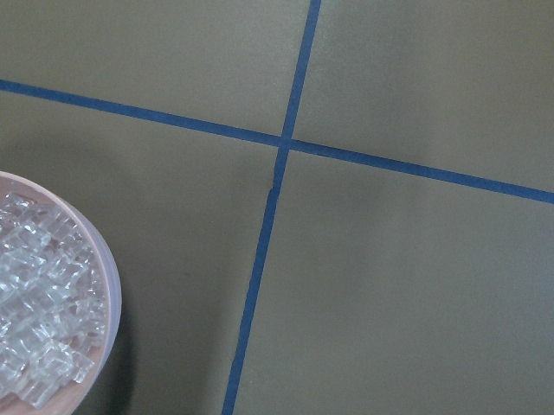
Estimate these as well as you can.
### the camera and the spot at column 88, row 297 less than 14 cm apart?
no

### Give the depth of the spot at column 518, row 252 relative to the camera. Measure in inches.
About 14.7 in from the camera.

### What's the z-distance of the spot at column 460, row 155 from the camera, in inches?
Roughly 14.9 in from the viewpoint.

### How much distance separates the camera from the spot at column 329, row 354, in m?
0.368 m or so.

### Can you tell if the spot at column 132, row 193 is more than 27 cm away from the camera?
yes

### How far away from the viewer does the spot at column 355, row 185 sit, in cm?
Estimated at 37.7 cm.

